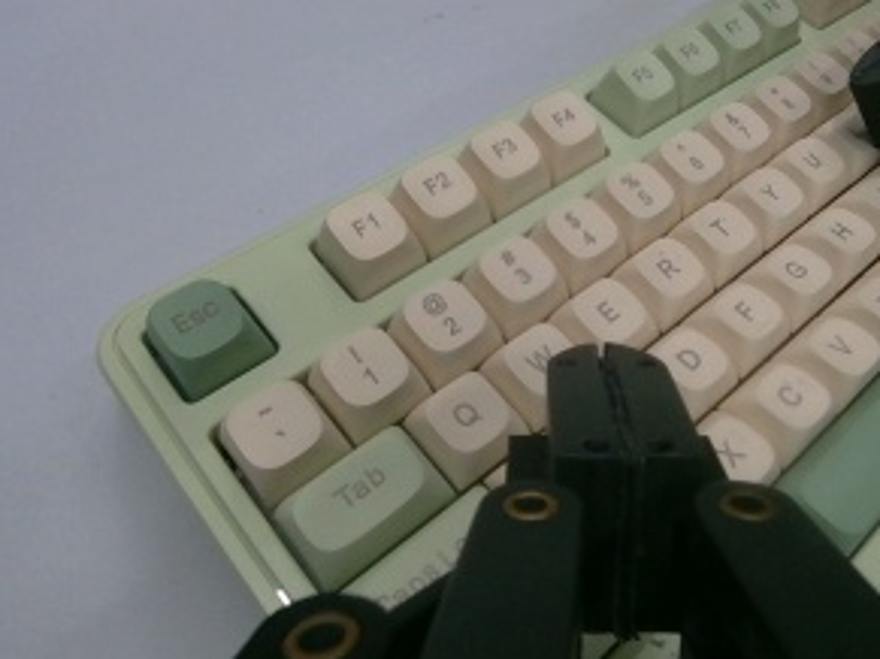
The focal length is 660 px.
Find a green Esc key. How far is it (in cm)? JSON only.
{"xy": [204, 334], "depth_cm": 12.2}
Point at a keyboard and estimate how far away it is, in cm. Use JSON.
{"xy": [869, 294], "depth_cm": 14.9}
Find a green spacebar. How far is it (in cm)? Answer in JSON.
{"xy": [860, 467], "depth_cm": 12.7}
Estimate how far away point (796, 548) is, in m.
0.06
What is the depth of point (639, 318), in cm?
13.9
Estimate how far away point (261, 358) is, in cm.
12.9
